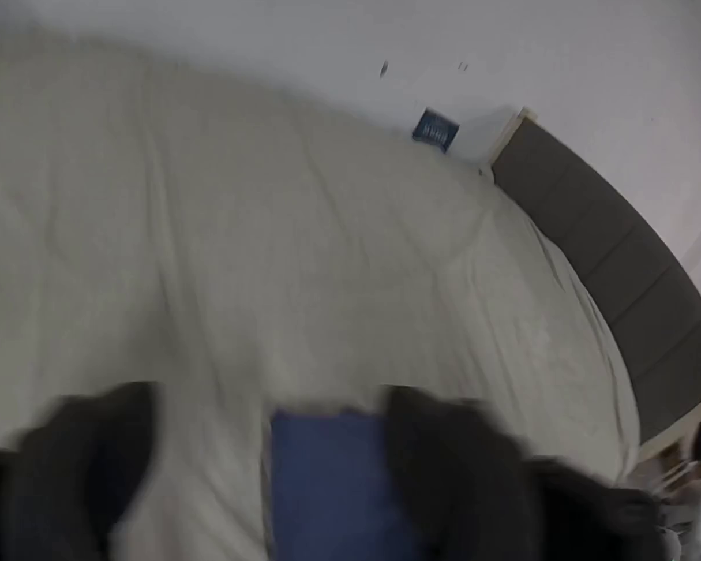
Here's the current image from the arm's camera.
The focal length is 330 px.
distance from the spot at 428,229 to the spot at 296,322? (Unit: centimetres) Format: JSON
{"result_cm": 36.7}
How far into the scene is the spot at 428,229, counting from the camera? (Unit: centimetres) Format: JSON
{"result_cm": 59.6}
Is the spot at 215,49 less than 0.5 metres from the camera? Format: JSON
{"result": false}
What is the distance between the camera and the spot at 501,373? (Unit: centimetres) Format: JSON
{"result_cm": 44.7}
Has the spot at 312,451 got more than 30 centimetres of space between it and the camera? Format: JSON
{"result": false}
